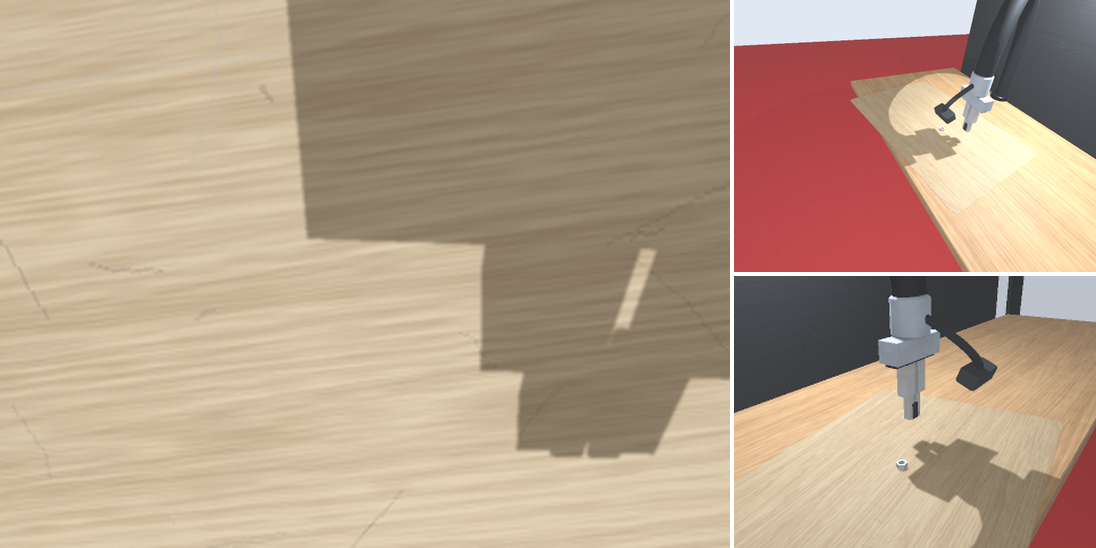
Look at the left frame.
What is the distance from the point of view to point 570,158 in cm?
13.4

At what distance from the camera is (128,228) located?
0.526ft

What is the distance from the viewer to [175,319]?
16.6cm

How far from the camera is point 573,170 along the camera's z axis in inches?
5.31

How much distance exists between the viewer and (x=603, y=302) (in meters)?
0.14

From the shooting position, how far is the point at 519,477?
164mm
